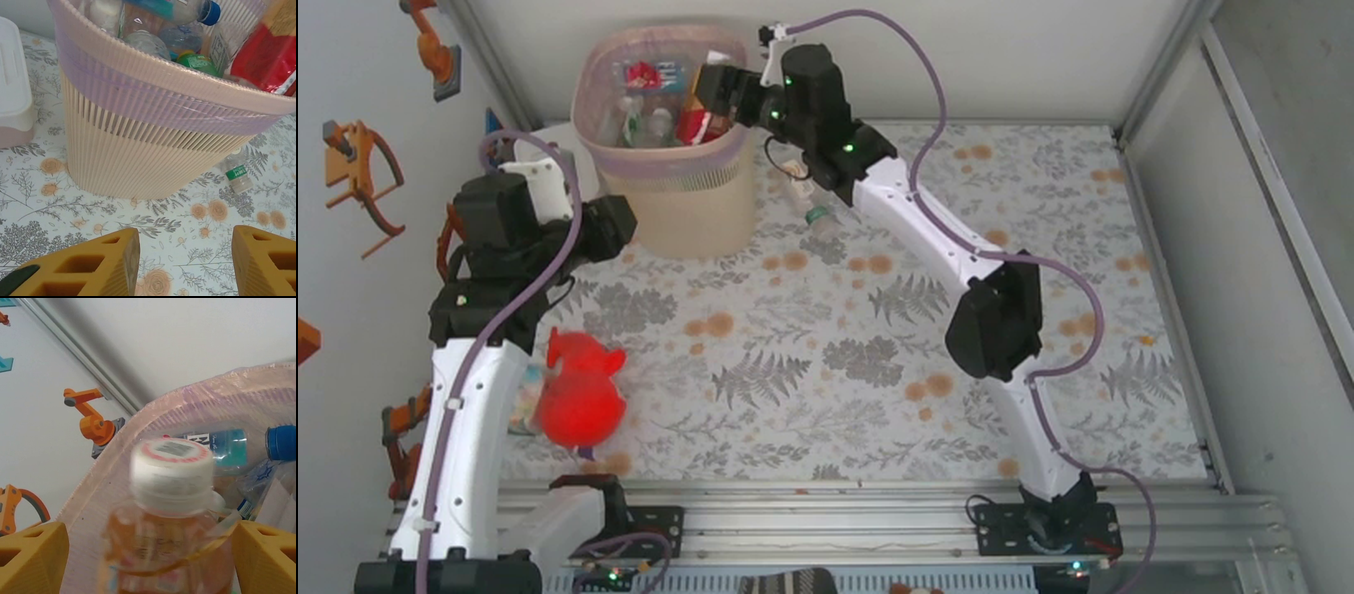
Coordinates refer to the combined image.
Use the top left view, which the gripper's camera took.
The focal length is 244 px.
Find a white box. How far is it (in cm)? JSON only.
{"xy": [4, 80], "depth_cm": 32.5}
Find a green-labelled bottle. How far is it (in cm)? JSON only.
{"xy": [238, 172], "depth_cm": 47.7}
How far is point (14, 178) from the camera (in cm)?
35.0
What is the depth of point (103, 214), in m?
0.38
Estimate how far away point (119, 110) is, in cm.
18.9
